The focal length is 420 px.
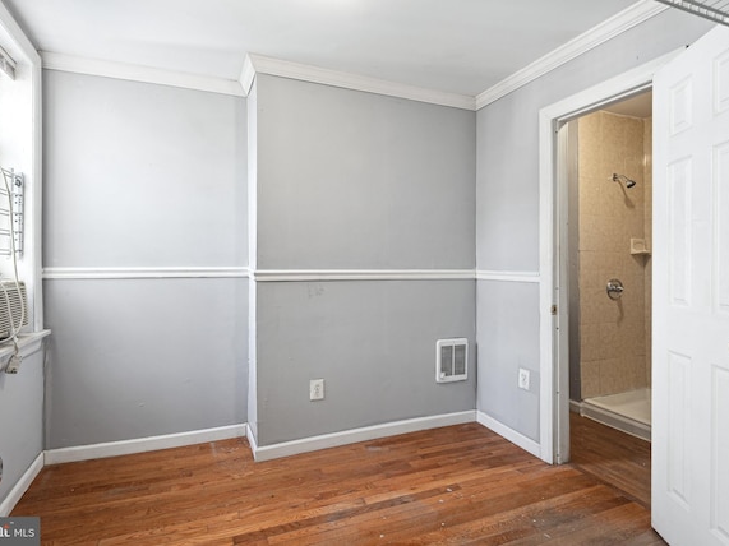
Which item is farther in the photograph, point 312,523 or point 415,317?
point 415,317

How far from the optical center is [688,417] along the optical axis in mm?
1619

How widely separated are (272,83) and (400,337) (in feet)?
5.75

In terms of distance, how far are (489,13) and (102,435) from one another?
3.07 metres

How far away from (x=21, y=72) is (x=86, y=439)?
202cm

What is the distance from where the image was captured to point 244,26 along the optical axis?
2.10m

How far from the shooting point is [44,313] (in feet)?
7.68

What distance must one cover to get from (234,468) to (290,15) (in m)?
2.36

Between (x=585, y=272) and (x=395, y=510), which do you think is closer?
(x=395, y=510)

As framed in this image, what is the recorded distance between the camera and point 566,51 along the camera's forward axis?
2.30 metres

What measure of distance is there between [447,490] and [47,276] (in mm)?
2438

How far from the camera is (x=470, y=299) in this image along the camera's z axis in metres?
3.05

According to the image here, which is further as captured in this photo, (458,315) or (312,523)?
(458,315)

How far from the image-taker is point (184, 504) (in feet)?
6.58

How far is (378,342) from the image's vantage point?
2771 mm

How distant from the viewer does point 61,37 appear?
218 centimetres

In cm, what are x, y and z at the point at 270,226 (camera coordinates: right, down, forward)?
(-55, -27, 247)

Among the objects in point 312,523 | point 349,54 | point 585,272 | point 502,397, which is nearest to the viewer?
point 312,523

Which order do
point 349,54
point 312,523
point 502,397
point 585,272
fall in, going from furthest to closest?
1. point 585,272
2. point 502,397
3. point 349,54
4. point 312,523

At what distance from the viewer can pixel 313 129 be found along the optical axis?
257 cm

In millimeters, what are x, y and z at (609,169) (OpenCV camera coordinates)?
(1980, -841, 3455)

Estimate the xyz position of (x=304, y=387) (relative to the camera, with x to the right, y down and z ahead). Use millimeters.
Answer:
(-363, 691, 2567)

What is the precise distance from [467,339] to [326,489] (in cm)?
143
